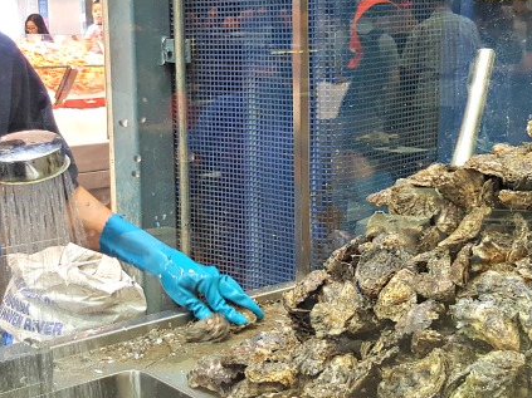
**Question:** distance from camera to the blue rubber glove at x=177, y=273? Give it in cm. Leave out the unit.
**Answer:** 160.8

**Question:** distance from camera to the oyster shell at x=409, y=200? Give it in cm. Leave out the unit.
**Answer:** 148.6

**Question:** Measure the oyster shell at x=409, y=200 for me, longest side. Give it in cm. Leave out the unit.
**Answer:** 11.3

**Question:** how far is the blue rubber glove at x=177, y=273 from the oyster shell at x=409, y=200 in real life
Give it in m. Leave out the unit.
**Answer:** 0.377

